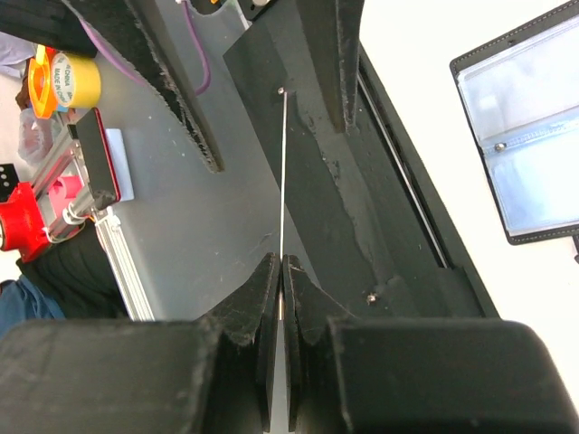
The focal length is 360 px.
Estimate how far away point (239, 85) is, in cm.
42.7
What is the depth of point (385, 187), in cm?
34.3
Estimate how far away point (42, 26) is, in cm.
53.5
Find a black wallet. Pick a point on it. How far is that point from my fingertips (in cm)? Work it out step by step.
Where the fingertips would meet: pixel (280, 260), depth ≈ 14.9 cm
Black wallet: pixel (517, 81), depth ≈ 26.5 cm
Forward = object depth - fingertip depth = 26.5 - 14.9 = 11.6 cm
Right of the fingertips ≈ 17.6 cm
Down from the fingertips ≈ -12.0 cm
Distance = √(forward² + right² + down²) = √(11.6² + 17.6² + (-12.0)²) = 24.3 cm
